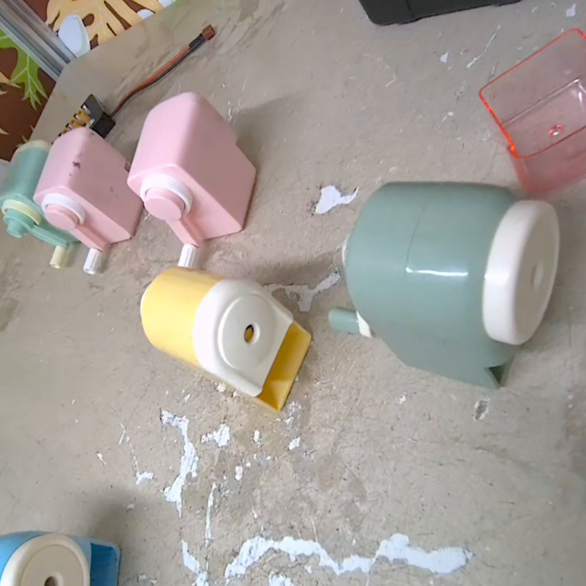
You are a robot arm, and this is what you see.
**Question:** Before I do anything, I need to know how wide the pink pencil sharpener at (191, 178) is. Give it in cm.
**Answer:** ~8.2 cm

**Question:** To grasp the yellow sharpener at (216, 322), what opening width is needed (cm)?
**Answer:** ~4.6 cm

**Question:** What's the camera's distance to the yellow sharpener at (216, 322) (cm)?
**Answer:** ~23.7 cm

